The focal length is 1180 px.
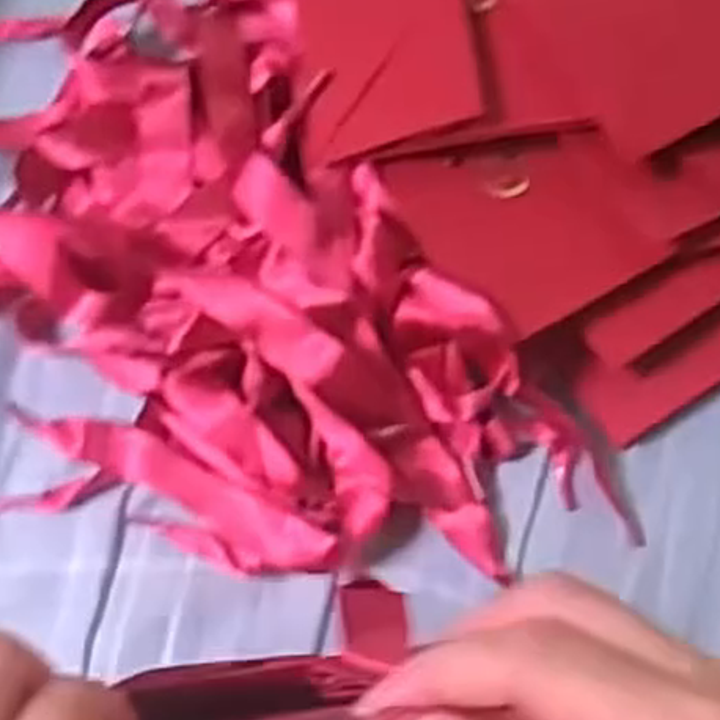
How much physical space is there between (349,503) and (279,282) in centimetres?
9.1

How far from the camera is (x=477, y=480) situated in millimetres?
468

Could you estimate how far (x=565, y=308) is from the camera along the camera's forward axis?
1.487ft

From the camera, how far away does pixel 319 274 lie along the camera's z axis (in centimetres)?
46.2

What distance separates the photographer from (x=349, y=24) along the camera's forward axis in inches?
19.11

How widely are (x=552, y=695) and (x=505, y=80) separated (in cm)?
28.9

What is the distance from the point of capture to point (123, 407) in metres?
0.49

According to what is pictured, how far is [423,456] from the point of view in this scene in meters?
0.47

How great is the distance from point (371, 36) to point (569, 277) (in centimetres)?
12.6

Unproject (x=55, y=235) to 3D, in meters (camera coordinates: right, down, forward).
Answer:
(-0.126, -0.052, 0.502)

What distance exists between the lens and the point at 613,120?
1.507 ft

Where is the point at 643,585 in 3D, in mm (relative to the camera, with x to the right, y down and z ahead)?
(112, 89, 457)

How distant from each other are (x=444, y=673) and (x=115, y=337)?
276mm

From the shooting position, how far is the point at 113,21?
0.53 metres

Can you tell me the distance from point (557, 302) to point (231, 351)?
12.8 cm

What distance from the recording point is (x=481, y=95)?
18.28 inches

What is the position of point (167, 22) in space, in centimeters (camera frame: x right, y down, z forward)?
(-8.8, -15.5, 55.7)

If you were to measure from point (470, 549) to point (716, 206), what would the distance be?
166 mm
